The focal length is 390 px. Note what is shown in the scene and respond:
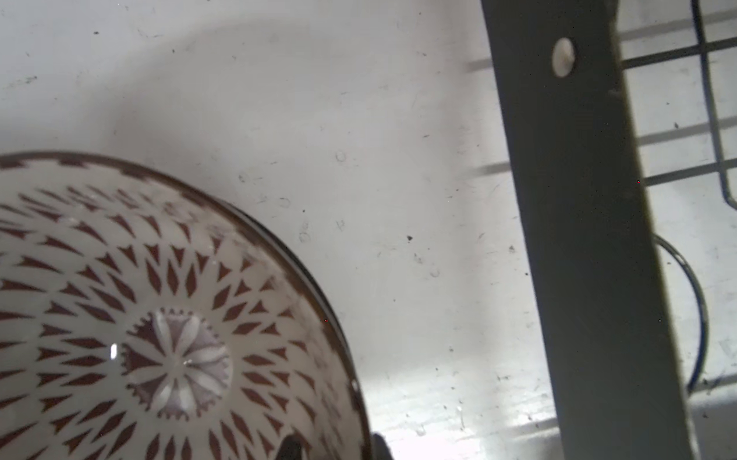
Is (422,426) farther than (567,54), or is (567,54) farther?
(422,426)

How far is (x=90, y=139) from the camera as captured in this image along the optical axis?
13.9cm

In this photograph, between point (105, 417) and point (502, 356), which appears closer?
point (105, 417)

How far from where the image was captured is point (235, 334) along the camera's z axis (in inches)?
4.91

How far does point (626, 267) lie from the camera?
0.09 metres

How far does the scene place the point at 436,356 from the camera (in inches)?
5.93

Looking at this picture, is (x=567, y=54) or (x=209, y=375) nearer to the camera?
(x=567, y=54)

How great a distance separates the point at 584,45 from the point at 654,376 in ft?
0.22

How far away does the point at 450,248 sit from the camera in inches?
5.95

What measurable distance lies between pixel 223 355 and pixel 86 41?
123 mm

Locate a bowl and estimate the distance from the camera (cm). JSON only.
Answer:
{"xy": [64, 359], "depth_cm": 11.6}

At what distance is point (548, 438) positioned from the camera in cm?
15.5

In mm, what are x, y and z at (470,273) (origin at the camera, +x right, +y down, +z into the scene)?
(37, 15, 152)

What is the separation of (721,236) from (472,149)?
0.287ft

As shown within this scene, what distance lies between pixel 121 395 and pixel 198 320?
1.37 inches

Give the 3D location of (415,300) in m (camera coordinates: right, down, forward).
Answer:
(0.017, 0.025, 0.150)

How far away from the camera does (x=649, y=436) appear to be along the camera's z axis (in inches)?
3.67

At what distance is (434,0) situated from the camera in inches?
6.03
